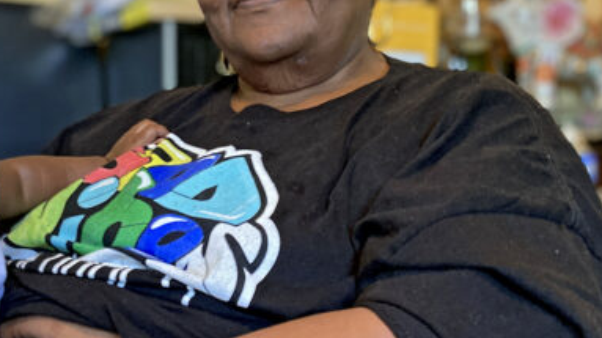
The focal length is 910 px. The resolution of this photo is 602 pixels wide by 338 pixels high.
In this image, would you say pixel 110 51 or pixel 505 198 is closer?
pixel 505 198

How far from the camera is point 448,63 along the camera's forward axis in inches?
100

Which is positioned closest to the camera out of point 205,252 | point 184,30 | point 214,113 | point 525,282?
point 525,282

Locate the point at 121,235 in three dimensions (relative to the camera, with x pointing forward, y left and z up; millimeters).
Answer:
(1048, 208, -77)

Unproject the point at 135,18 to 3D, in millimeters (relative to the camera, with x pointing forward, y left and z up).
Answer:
(2155, 398, 364)

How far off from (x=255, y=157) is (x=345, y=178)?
131 mm

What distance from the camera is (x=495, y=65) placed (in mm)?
2633

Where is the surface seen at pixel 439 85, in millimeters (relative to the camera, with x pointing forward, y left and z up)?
(1078, -161, 98)

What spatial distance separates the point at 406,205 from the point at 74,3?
5.49ft

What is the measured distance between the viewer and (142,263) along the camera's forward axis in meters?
1.04

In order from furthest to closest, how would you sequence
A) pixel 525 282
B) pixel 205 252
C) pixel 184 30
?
pixel 184 30 > pixel 205 252 > pixel 525 282

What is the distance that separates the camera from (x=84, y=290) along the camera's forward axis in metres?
1.03

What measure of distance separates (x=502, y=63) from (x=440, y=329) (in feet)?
6.44

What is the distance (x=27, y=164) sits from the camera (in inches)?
48.5

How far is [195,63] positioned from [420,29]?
1.99ft

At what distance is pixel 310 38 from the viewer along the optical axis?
1.16 meters

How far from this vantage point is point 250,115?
1163mm

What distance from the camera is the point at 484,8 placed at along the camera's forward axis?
101 inches

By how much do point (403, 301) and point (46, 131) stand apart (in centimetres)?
186

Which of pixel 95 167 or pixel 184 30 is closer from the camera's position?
pixel 95 167

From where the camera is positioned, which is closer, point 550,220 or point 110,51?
point 550,220

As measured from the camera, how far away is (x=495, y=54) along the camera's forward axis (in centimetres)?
263

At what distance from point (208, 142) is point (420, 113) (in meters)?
0.29
